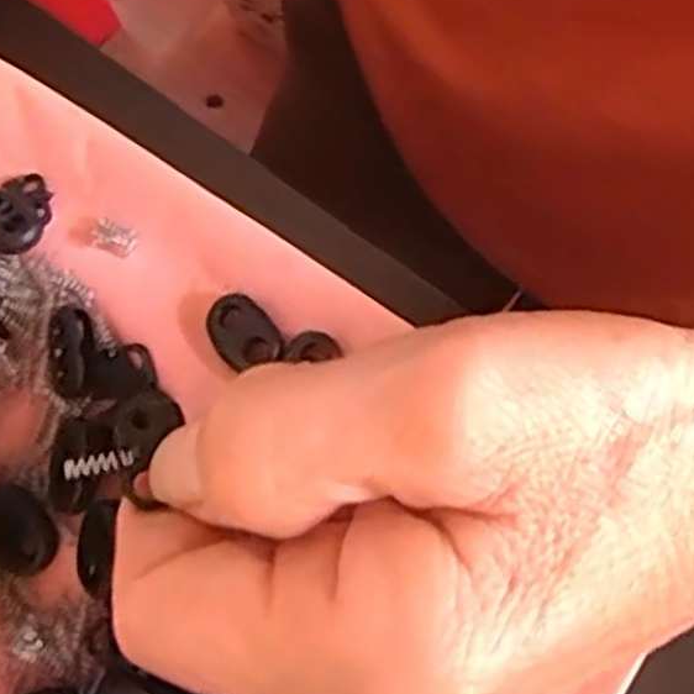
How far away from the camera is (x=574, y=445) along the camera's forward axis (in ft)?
0.436

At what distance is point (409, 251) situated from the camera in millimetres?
405

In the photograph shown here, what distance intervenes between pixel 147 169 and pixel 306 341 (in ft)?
0.208

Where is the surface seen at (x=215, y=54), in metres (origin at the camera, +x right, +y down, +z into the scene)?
(-0.150, -0.334, 1.043)

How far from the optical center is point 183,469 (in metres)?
0.152

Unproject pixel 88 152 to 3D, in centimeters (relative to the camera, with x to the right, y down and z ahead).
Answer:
(-6.8, -5.1, 24.3)

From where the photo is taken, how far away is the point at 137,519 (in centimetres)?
15.9

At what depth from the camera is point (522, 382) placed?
13.3cm

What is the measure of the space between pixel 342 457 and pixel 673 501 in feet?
0.160

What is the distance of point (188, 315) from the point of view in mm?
236

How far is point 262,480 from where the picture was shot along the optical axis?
0.134 meters

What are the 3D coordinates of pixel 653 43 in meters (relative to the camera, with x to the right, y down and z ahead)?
(0.081, -0.080, 0.240)

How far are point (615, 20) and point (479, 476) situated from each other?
6.54 inches

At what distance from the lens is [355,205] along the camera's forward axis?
1.389 feet

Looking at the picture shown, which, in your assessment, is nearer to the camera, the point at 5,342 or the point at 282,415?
the point at 282,415

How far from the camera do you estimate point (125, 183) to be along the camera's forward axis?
0.242 metres

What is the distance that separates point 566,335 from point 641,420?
0.052 ft

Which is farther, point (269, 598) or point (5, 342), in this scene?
point (5, 342)

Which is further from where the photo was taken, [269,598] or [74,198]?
[74,198]

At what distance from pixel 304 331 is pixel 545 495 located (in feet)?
0.350
